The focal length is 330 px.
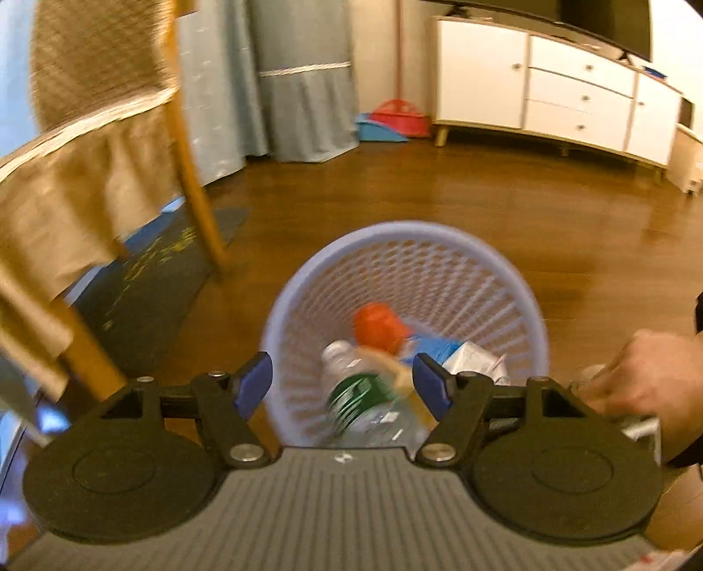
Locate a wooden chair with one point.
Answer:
[198, 176]

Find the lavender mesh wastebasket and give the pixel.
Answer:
(409, 268)

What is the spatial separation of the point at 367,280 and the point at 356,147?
3.678ft

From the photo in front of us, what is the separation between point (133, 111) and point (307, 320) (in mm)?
359

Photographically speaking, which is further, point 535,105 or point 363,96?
point 363,96

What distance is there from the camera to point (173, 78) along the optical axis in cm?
39.8

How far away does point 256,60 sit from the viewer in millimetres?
1012

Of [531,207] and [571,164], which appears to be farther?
[571,164]

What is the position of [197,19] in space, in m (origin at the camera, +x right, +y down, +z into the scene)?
(-0.497, -0.865, 0.753)

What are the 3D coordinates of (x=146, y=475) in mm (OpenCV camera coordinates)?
(-38, 37, 45)

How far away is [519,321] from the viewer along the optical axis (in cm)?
26.8

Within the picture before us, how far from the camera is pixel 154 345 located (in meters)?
0.538

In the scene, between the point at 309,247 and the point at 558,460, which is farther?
the point at 309,247

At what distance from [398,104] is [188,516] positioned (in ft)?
5.200

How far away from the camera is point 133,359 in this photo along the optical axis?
51.2cm

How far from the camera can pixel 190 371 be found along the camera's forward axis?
49.7 centimetres

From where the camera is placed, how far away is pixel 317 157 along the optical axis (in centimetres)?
120.5

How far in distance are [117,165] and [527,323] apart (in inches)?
19.04

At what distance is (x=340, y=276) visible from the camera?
31.2 centimetres
